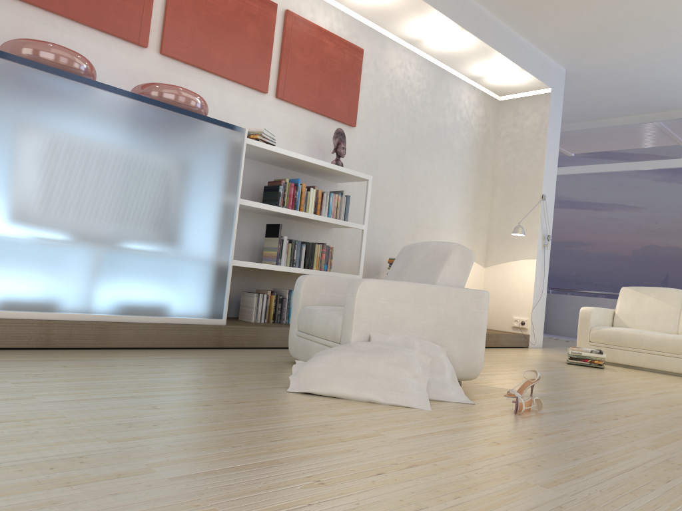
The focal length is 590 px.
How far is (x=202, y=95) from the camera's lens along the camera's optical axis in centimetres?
470

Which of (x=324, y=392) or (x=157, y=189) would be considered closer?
(x=324, y=392)

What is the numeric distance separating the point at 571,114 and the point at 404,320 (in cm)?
744

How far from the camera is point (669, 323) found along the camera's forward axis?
6.12 m

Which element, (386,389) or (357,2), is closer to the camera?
(386,389)

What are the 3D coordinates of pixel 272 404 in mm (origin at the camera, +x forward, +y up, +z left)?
(2448, -620, 286)

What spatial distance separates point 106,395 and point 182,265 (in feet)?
5.38

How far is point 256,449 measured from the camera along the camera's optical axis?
1.79 metres

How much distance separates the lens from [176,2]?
4.47 metres

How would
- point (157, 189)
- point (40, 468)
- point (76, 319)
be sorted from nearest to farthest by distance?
point (40, 468) < point (76, 319) < point (157, 189)

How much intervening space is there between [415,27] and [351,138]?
136 centimetres

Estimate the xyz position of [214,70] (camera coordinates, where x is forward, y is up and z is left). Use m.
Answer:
(4.72, 1.48, 1.01)

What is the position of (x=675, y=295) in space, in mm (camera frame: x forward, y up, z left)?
(6202, -423, -3507)

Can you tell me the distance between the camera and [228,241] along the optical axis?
4.11 meters

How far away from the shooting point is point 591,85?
26.4 ft

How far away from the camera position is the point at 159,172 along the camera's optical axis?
3729mm

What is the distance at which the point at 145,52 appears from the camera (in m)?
4.35

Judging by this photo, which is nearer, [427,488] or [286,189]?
[427,488]

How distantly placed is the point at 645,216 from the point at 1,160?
13.4 meters

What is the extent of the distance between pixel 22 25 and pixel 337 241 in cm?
315

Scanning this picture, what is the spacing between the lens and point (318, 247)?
16.8 ft

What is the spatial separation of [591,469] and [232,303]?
349 cm

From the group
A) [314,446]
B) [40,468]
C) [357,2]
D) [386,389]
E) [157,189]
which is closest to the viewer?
[40,468]
